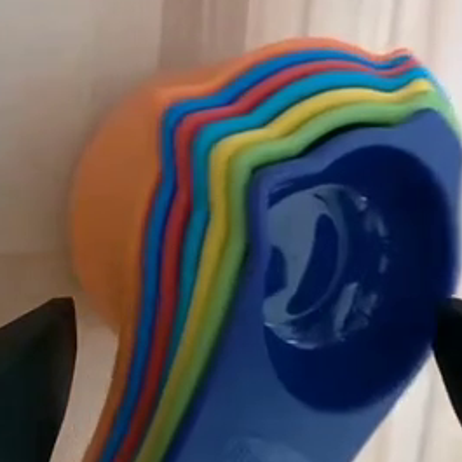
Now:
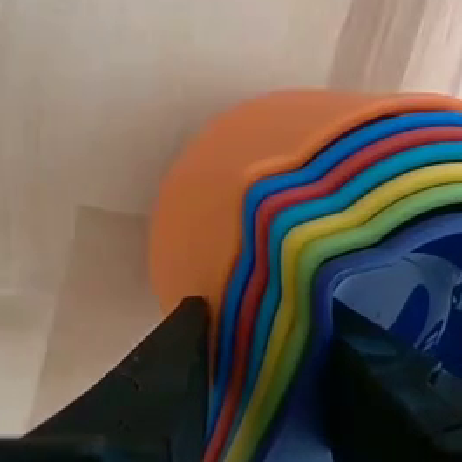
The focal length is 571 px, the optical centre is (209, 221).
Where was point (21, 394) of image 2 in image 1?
out of view
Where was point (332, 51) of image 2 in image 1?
[158, 17]
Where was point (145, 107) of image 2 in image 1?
out of view
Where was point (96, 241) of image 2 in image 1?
out of view
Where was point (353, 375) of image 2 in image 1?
on the gripper
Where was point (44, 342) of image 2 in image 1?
out of view
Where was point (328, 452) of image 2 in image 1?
on the gripper
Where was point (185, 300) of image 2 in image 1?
on the gripper
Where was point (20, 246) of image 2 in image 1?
out of view
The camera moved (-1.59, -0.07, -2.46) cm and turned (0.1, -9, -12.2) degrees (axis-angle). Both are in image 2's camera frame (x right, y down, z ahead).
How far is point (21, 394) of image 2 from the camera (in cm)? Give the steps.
Same point in image 1: out of view, so can't triangulate
Depth ≈ 16.6 cm
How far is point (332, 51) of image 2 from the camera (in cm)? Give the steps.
Same point in image 1: (158, 17)
Lens distortion: small
With the camera's turn undone = (158, 17) rotated by (-0.1, 9, 12.2) degrees = (292, 21)
Shift in x = 292 - 332 = -40 px
Pixels from centre = 292 - 209 = 83 px
Depth = (focal length * move right - pixels from centre * move ahead) / shift = (571 * (-1.59) - 83 * (-2.46)) / (-40) = (-907.89 - (-204.18)) / (-40) = -703.71 / (-40) = 17.6 cm
